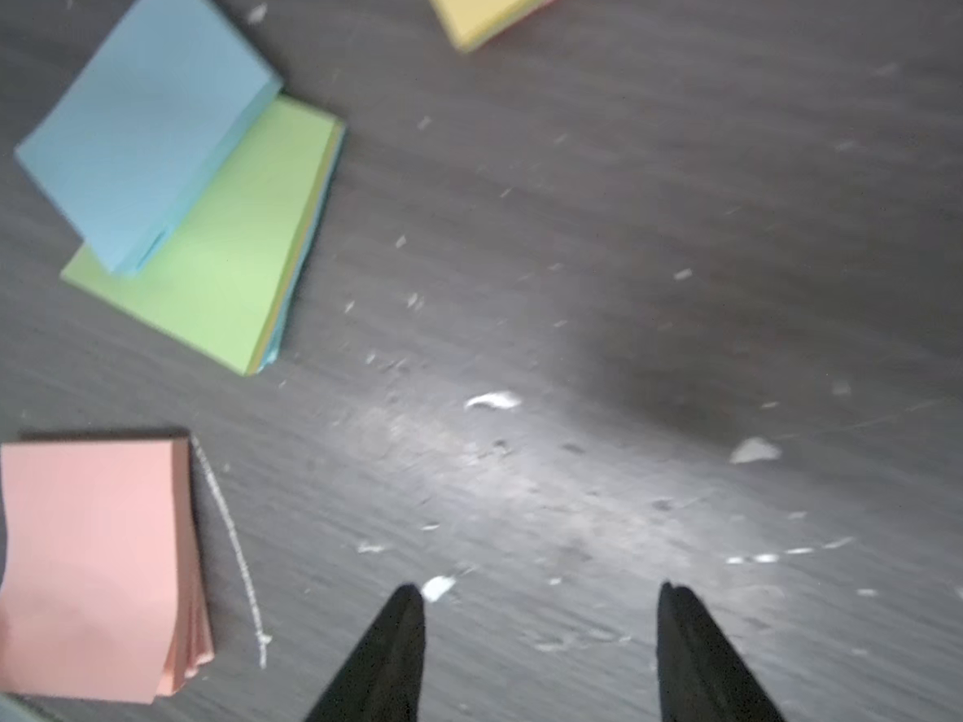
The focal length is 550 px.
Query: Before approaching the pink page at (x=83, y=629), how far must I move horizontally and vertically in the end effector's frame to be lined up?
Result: 15.9cm left; 8.8cm down.
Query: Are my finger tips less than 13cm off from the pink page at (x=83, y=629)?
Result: No.
